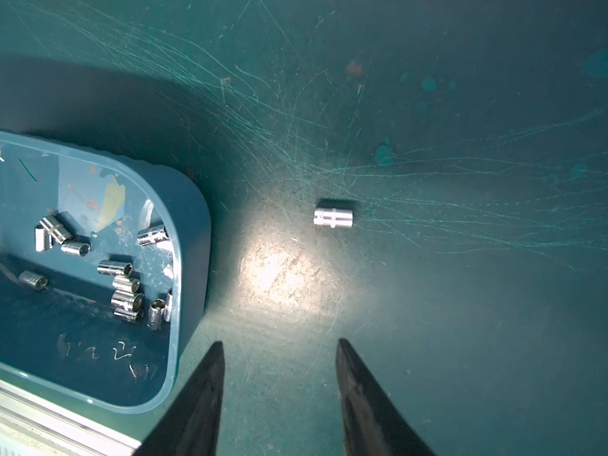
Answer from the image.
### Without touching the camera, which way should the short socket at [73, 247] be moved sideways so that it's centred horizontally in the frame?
right

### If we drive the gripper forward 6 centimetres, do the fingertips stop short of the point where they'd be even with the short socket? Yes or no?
Yes.

